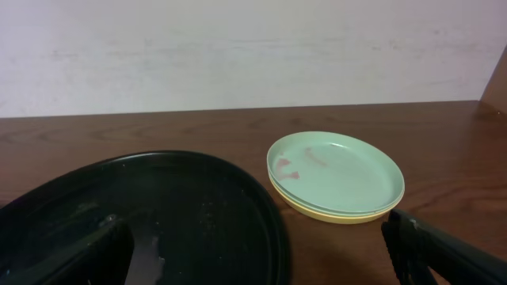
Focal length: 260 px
Input: left or right of the gripper, the black tray at column 196, row 209?
Output: Relative to the end effector, the black tray at column 196, row 209 falls on the left.
Input: Does the pale mint plate at column 337, row 176 appear on the right-hand side relative to the gripper? Write 1 for yes and 0 for no.
Output: 1
Input: Tell me the distance from the camera to the pale mint plate at column 337, row 176.
Output: Looking through the camera, the pale mint plate at column 337, row 176 is about 0.37 metres away.
Input: What's the along-axis gap between the gripper tips and the black tray at column 196, row 209?
Output: The approach-axis offset between the TCP and the black tray at column 196, row 209 is 0.19 metres.
